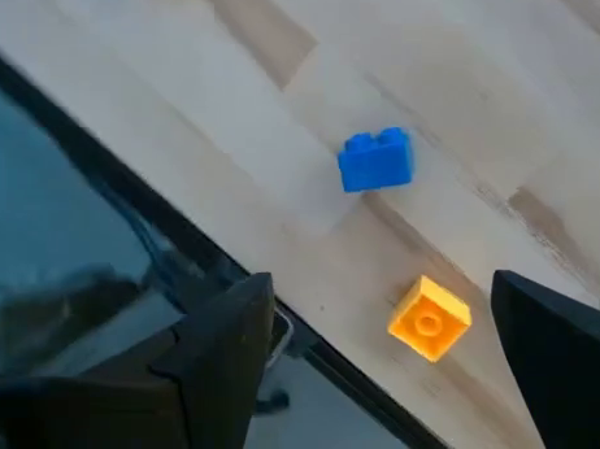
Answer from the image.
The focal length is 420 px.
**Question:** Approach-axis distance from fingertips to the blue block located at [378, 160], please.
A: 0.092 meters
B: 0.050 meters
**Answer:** A

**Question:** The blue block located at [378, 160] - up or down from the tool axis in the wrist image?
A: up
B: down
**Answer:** A

